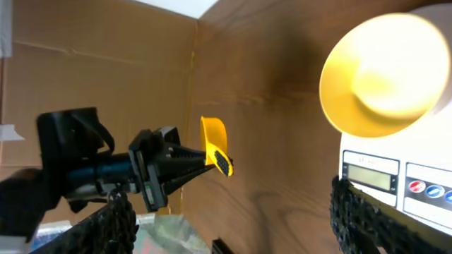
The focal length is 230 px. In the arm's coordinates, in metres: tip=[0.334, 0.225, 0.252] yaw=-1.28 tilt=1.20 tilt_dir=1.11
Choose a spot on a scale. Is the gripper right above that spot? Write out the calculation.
Scale: at (395, 176)
Spot straight below the gripper: right of the image
Error right in the image: about -0.049 m
Error up in the image: about 0.022 m
Image right, in the arm's axes = (cos(yaw), sin(yaw)) = (cos(-1.28), sin(-1.28)) = (0.287, -0.958)
Image up, in the arm's axes = (-sin(yaw), cos(yaw)) = (0.958, 0.287)
Move = error right * image right + error up * image up = -0.049 * (0.287, -0.958) + 0.022 * (0.958, 0.287) = (0.007, 0.053) m
Goal = tip + move = (0.334, 0.225) + (0.007, 0.053) = (0.341, 0.278) m
Distance to move = sqrt(0.007^2 + 0.053^2) = 0.053 m
Lined up (within 0.02 m)? 0.053 >= 0.02, so no
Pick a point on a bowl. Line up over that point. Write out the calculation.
Bowl: at (385, 70)
Spot straight below the gripper: right of the image
Error right in the image: about -0.027 m
Error up in the image: about 0.133 m
Image right, in the arm's axes = (cos(yaw), sin(yaw)) = (cos(-1.28), sin(-1.28)) = (0.287, -0.958)
Image up, in the arm's axes = (-sin(yaw), cos(yaw)) = (0.958, 0.287)
Move = error right * image right + error up * image up = -0.027 * (0.287, -0.958) + 0.133 * (0.958, 0.287) = (0.120, 0.064) m
Goal = tip + move = (0.334, 0.225) + (0.120, 0.064) = (0.454, 0.289) m
Distance to move = sqrt(0.120^2 + 0.064^2) = 0.136 m
Lined up already (within 0.02 m)? 0.136 >= 0.02, so no
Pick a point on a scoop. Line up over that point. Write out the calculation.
Scoop: at (214, 144)
Spot straight below the gripper: right of the image
Error right in the image: about -0.178 m
Error up in the image: about 0.063 m
Image right, in the arm's axes = (cos(yaw), sin(yaw)) = (cos(-1.28), sin(-1.28)) = (0.287, -0.958)
Image up, in the arm's axes = (-sin(yaw), cos(yaw)) = (0.958, 0.287)
Move = error right * image right + error up * image up = -0.178 * (0.287, -0.958) + 0.063 * (0.958, 0.287) = (0.009, 0.189) m
Goal = tip + move = (0.334, 0.225) + (0.009, 0.189) = (0.343, 0.414) m
Distance to move = sqrt(0.009^2 + 0.189^2) = 0.189 m
Lined up already (within 0.02 m)? 0.189 >= 0.02, so no
